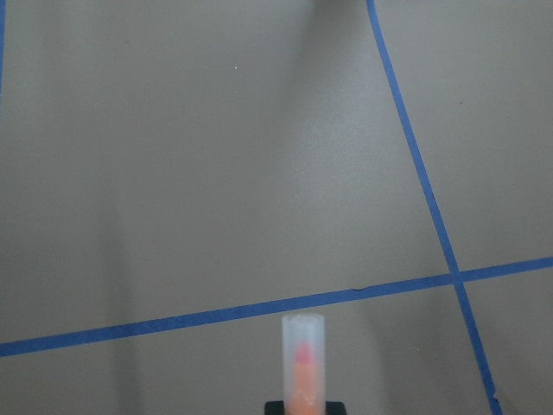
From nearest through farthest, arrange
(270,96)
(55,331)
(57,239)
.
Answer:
(55,331)
(57,239)
(270,96)

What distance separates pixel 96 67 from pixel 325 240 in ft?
0.926

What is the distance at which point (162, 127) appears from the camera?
386mm

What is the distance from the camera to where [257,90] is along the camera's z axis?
415 millimetres

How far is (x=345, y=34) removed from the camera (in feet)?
1.498

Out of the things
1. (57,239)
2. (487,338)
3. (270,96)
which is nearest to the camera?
(57,239)

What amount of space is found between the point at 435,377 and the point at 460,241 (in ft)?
0.423

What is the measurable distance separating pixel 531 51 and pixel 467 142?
0.173 m

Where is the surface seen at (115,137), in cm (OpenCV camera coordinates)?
(-15.1, -6.8, 37.6)

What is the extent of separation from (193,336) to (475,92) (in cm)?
39.9

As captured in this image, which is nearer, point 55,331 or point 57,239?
point 55,331

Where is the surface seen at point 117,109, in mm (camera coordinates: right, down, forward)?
(-153, -96, 386)

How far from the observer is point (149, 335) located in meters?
0.323

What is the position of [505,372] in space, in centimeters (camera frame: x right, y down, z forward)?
(20.2, 14.4, 35.3)

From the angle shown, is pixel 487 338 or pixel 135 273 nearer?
pixel 135 273

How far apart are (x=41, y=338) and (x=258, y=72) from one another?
0.315m

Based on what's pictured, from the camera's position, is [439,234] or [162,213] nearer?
[162,213]

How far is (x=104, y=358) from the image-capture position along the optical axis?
1.027 feet

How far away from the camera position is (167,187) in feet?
1.204

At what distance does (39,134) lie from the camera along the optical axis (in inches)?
14.43

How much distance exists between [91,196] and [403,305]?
29.5cm

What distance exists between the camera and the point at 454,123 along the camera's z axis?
0.436 m

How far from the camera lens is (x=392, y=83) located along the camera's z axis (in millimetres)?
443
